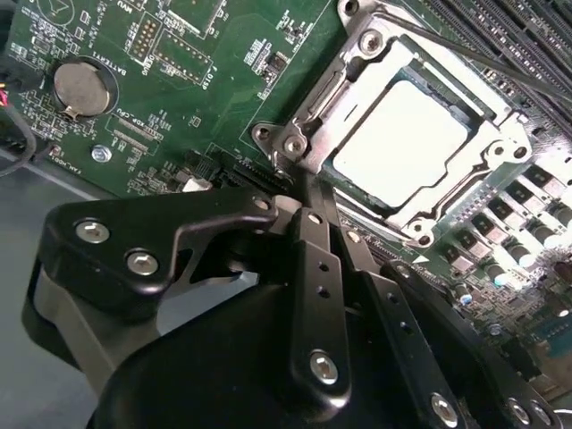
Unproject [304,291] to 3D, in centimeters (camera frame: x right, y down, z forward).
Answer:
(0.4, 1.8, 7.9)

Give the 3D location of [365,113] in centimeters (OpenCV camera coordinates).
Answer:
(3.1, -3.8, 13.7)

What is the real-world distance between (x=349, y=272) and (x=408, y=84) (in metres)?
0.075

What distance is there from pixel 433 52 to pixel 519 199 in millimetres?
81

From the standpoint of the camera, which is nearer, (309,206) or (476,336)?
(476,336)

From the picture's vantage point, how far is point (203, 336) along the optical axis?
0.217ft

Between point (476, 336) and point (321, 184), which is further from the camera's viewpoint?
point (321, 184)

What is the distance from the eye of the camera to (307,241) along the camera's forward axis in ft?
0.323

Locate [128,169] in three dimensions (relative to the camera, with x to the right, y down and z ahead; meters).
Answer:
(-0.070, -0.019, 0.157)

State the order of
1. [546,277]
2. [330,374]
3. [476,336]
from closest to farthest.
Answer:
[330,374] → [476,336] → [546,277]

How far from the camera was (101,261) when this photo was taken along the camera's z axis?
65 mm

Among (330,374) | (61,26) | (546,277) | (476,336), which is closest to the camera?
(330,374)

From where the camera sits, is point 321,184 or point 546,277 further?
point 546,277

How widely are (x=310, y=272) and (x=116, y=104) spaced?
0.360 feet

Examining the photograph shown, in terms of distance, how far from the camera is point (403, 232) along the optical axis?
172 millimetres

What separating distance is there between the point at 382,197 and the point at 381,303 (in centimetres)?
7.6

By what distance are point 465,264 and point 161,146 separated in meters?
0.156

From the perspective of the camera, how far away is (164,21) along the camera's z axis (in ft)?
0.417

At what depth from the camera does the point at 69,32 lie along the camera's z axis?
12.9 centimetres

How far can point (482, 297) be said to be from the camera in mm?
197

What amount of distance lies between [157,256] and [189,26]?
9.5 centimetres

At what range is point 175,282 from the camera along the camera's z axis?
92 mm

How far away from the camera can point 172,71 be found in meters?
0.136
